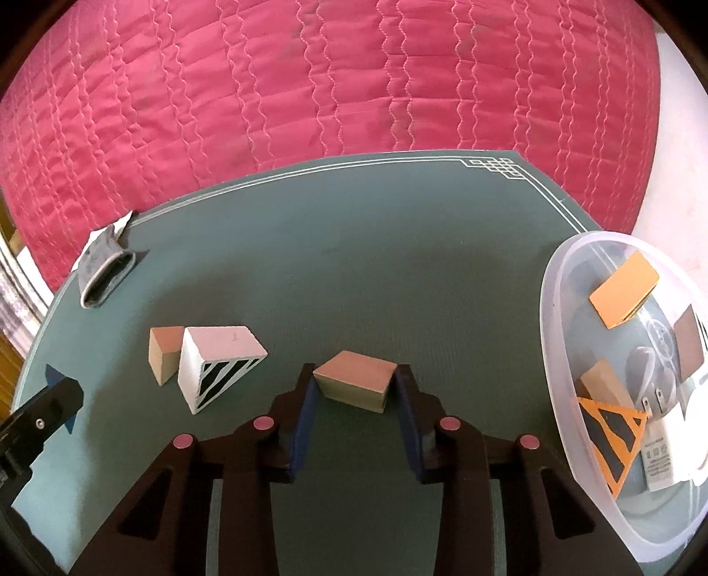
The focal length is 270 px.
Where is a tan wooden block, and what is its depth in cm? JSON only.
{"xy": [354, 386], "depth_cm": 10.7}
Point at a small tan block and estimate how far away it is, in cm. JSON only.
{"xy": [165, 352], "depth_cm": 13.2}
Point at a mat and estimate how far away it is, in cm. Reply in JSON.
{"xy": [354, 275], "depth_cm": 18.2}
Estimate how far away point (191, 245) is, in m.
0.24
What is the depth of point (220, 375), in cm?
12.6
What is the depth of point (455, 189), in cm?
24.8
